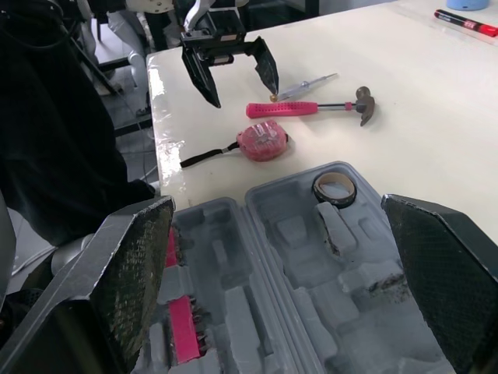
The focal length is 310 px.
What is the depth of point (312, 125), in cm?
41.7
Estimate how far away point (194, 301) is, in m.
0.24
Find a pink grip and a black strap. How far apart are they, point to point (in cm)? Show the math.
Pink grip: at (298, 108), depth: about 42.7 cm
Black strap: at (191, 161), depth: about 38.2 cm
Difference in the image plane: about 16.1 cm
Depth difference = 42.7 - 38.2 = 4.5 cm
Total distance = sqrt(difference in the image plane^2 + depth difference^2) = sqrt(16.1^2 + 4.5^2) = 16.7 cm
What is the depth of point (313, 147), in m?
0.38
